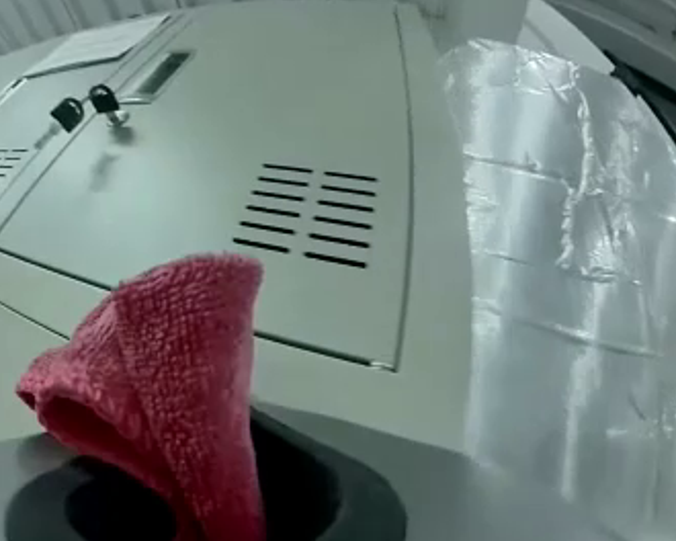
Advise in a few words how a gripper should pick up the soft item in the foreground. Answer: Pinch a fold and lift gently.
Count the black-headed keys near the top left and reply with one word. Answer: Two
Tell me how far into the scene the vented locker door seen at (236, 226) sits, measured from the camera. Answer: 14.8 centimeters.
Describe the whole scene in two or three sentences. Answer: A pinkish-red fuzzy cloth stands in the foreground, by a dark rounded shape at the bottom edge. Behind it is a pale grey-green metal cabinet with slotted vents and keys with black heads. A crinkled, shiny silver sheet covers the right side.
